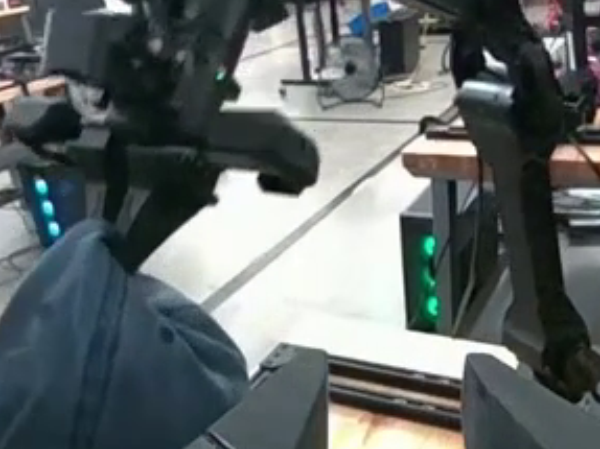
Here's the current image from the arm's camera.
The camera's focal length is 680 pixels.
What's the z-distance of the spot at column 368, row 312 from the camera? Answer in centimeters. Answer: The spot at column 368, row 312 appears at a camera distance of 268.4 centimeters.
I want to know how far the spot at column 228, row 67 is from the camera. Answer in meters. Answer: The distance from the camera to the spot at column 228, row 67 is 0.414 meters.
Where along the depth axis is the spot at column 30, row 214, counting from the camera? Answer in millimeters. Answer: From the viewpoint of this photo, the spot at column 30, row 214 is 3608 millimeters away.
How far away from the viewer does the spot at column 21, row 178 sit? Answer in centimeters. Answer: The spot at column 21, row 178 has a depth from the camera of 353.6 centimeters.
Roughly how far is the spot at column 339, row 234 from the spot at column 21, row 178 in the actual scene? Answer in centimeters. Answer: Straight-line distance, the spot at column 339, row 234 to the spot at column 21, row 178: 163.9 centimeters.
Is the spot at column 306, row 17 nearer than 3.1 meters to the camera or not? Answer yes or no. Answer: no
